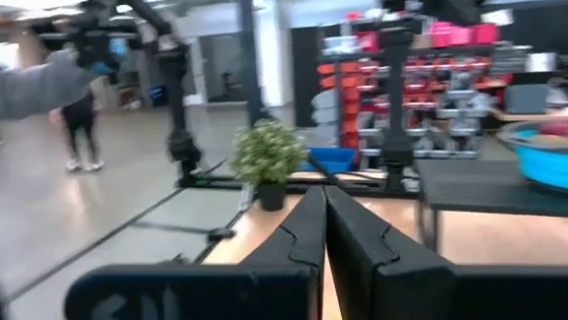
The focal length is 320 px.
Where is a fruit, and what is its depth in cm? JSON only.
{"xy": [559, 128], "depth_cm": 53.1}
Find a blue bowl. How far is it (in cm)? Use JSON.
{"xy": [563, 166], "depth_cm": 45.0}
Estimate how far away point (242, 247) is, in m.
0.64
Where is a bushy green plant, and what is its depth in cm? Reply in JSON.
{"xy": [271, 151], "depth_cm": 71.0}
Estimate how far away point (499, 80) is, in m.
2.17
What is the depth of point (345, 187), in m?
0.84
